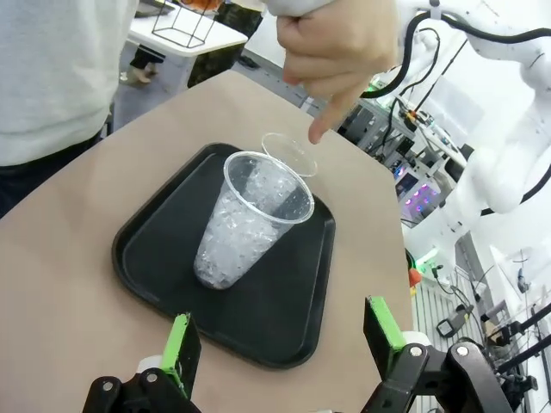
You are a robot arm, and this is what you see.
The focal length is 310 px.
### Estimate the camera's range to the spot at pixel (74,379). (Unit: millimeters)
211 mm

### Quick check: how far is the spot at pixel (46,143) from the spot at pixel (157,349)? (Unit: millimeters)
352 mm

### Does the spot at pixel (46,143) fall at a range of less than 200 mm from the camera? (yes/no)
no

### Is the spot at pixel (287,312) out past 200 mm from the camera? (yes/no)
yes

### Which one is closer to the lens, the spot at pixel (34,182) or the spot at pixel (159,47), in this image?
the spot at pixel (34,182)

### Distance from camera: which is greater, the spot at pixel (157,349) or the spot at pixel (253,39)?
the spot at pixel (253,39)

